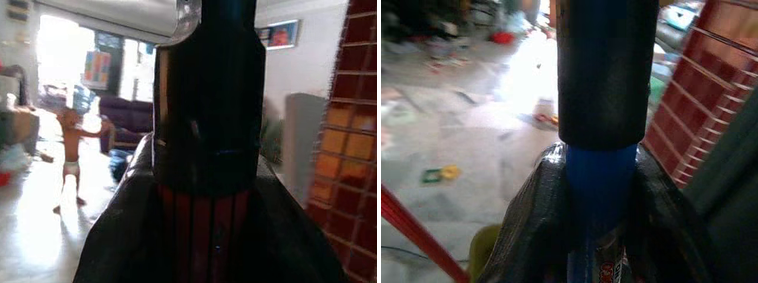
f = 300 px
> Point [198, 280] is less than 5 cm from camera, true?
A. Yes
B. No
B. No
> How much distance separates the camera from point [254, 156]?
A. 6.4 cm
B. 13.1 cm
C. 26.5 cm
A. 6.4 cm
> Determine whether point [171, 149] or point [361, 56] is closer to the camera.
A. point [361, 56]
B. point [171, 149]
B. point [171, 149]
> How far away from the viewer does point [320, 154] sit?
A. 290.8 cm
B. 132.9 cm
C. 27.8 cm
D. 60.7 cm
D. 60.7 cm
